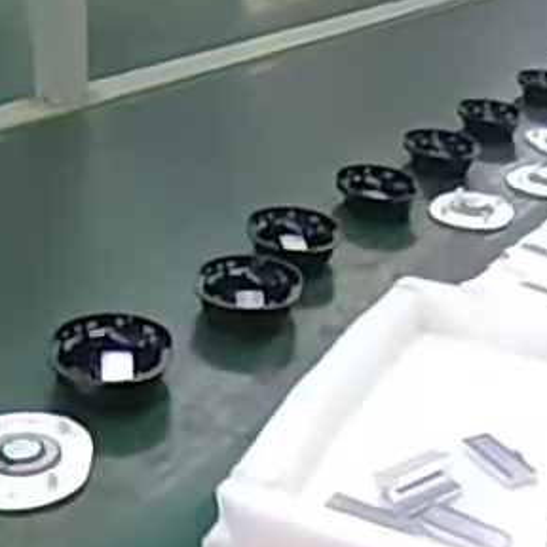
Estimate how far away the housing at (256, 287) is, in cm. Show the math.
Opposite edges: (196, 282), (303, 282)
Real size ≈ 7.5 cm
Apparent size = 303 - 196 = 107 px
Focal length ≈ 1120 px
Distance from the camera = focal length · real size / apparent size = 1120 · 7.5 / 107 = 78.5 cm
